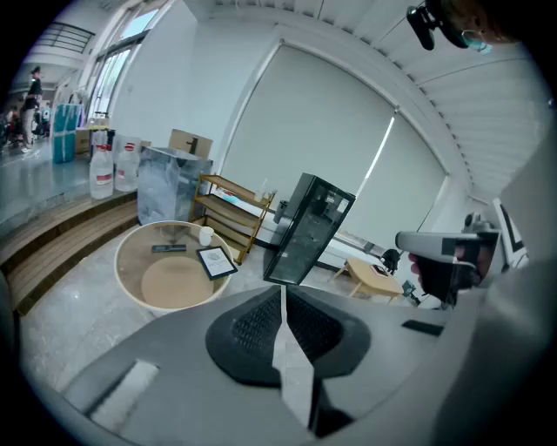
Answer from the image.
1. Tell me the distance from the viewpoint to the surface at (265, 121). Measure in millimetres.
about 1283 mm
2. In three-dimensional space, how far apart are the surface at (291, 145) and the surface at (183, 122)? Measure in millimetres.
about 1290 mm
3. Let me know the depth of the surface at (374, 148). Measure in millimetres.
about 1352 mm
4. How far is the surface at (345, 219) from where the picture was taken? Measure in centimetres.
about 174.8 cm
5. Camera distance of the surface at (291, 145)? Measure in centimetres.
about 139.4 cm
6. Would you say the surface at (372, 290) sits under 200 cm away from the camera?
yes
